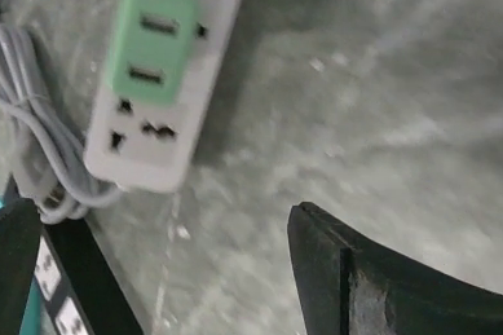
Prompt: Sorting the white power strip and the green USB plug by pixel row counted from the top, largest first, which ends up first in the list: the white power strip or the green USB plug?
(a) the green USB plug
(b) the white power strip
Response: (b) the white power strip

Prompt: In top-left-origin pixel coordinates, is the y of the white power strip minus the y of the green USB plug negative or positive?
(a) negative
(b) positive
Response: (b) positive

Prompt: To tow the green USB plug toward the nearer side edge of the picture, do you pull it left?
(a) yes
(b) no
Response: (a) yes

